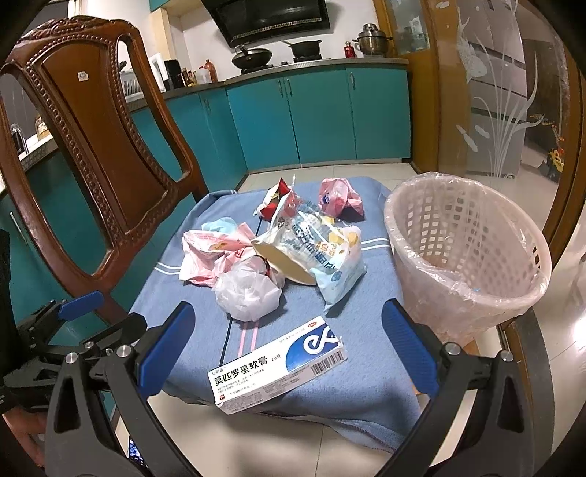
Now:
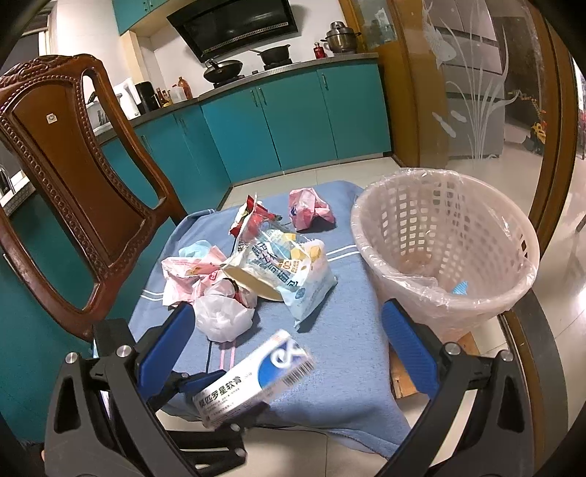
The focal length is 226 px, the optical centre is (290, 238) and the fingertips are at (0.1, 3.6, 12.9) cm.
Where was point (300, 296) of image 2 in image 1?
[336, 279]
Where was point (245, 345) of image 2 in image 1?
[268, 326]
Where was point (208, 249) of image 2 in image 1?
[235, 226]
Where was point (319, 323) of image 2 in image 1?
[347, 309]
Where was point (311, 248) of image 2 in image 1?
[349, 233]
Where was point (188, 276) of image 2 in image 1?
[212, 251]
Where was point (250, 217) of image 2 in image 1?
[287, 197]
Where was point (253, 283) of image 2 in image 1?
[284, 263]
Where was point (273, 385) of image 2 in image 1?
[300, 370]
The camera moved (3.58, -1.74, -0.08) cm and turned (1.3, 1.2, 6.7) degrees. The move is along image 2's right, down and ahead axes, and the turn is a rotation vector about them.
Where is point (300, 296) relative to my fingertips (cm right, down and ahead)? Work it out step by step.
Match in image 1: (336, 279)
Lens distortion: small
Corrected for the turn = (336, 279) rotated by (-1.3, -1.2, -6.7) degrees = (336, 279)
Disparity in x = 336 - 300 = 36 px
Pixels from centre = 336 - 290 = 46 px
Depth = (focal length * move right - pixels from centre * move ahead) / disparity = (226 * 3.58 - 46 * (-0.08)) / 36 = (809.08 - (-3.68)) / 36 = 812.76 / 36 = 22.6 cm
Right of the camera = (x - centre x) * depth / focal length = (300 - 290) * 22.6 / 226 = 1.0 cm
Down from the camera = (y - centre y) * depth / focal length = (296 - 238) * 22.6 / 226 = 5.8 cm
Offset = (right, down, depth) - fingertips = (1.0, 5.8, 22.6) - (0.1, 3.6, 12.9) = (0.9, 2.2, 9.7) cm
Would closing now pinch that exact spot? no
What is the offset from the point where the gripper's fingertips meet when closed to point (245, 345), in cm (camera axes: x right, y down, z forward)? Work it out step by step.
Match in image 1: (268, 326)
Lens distortion: too large to triangulate
Depth by eye ~ 24.2 cm
Right of the camera ~ -5.3 cm
Down from the camera ~ 12.6 cm
Offset = (right, down, depth) - fingertips = (-5.3, 12.6, 24.2) - (0.1, 3.6, 12.9) = (-5.4, 9.0, 11.3) cm
Would closing now pinch that exact spot? no
